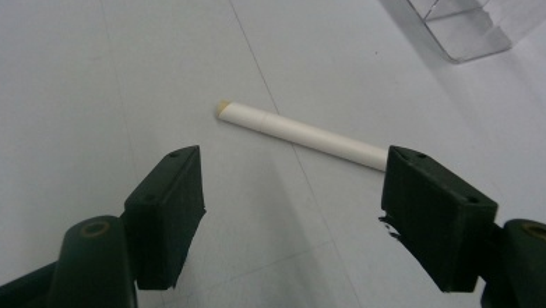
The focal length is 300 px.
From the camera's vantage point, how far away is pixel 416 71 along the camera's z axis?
218mm

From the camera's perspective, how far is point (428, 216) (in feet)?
0.26

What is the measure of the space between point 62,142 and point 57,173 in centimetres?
1.9

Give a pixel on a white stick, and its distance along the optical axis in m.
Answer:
[302,134], 0.181 m

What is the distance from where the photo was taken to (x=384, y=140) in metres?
0.20

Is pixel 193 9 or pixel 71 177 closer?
pixel 71 177

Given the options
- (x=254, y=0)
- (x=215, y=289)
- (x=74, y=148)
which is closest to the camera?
(x=215, y=289)

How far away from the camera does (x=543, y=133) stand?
0.681 feet

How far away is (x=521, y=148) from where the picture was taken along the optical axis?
0.661ft

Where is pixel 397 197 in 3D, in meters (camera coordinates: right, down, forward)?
(0.038, 0.013, 0.095)

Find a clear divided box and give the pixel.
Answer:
(460, 16)

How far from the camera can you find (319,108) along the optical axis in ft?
0.65

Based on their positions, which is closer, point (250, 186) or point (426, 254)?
point (426, 254)

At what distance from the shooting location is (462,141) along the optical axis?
0.655ft

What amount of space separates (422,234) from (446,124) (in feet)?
0.48

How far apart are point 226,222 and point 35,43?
18.0 centimetres

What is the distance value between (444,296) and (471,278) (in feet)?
0.36

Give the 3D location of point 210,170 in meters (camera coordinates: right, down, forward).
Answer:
(-0.037, 0.010, 0.177)

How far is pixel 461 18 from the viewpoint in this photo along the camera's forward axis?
204 mm
